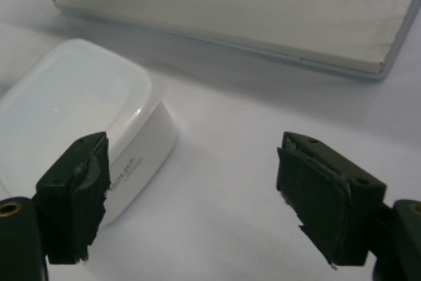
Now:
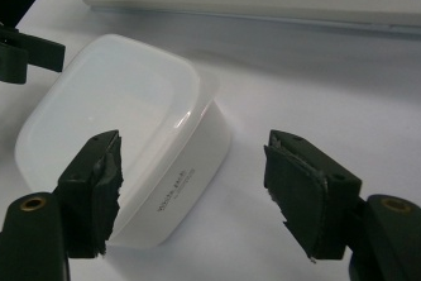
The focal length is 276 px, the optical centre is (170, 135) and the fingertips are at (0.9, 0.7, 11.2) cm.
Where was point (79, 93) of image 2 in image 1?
[45, 87]
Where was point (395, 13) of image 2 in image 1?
[304, 50]
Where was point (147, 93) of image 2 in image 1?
[106, 92]
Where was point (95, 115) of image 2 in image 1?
[60, 107]
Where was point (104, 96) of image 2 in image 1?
[68, 92]
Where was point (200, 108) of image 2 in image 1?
[149, 106]
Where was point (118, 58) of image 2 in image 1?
[84, 61]
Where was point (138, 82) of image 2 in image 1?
[99, 83]
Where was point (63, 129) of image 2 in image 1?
[28, 118]
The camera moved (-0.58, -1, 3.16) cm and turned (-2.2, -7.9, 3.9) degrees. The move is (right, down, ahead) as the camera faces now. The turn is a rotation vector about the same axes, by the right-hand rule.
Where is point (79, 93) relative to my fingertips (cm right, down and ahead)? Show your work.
Match in image 1: (45, 87)
Lens distortion: small
Corrected for the turn = (45, 87) rotated by (2.2, 7.9, -3.9) degrees = (85, 86)
Parallax in y = 86 - 93 = -7 px, too small to triangulate
Depth by eye ≈ 18.8 cm
Right of the camera = (x - centre x) * depth / focal length = (79 - 170) * 18.8 / 276 = -6.2 cm
Down from the camera = (y - centre y) * depth / focal length = (93 - 135) * 18.8 / 276 = -2.9 cm
Offset = (right, down, depth) - fingertips = (-6.2, -2.9, 18.8) - (0.9, 0.7, 11.2) = (-7.1, -3.6, 7.6) cm
Is that point where the fingertips would close? no
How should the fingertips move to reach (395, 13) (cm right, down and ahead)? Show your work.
Match in image 1: (304, 50)
Lens distortion: small
Corrected for the turn = (304, 50) rotated by (2.2, 7.9, -3.9) degrees = (350, 20)
Parallax in x = 350 - 395 = -45 px
Pixels from centre = 350 - 170 = 180 px
Depth = (focal length * move right - pixels from centre * move ahead) / parallax = (276 * (-0.58) - 180 * 3.16) / (-45) = (-160.08 - 568.8) / (-45) = -728.88 / (-45) = 16.2 cm
Right of the camera = (x - centre x) * depth / focal length = (395 - 170) * 16.2 / 276 = 13.2 cm
Down from the camera = (y - centre y) * depth / focal length = (13 - 135) * 16.2 / 276 = -7.2 cm
Offset = (right, down, depth) - fingertips = (13.2, -7.2, 16.2) - (0.9, 0.7, 11.2) = (12.3, -7.9, 5.0) cm
Is that point where the fingertips would close? no
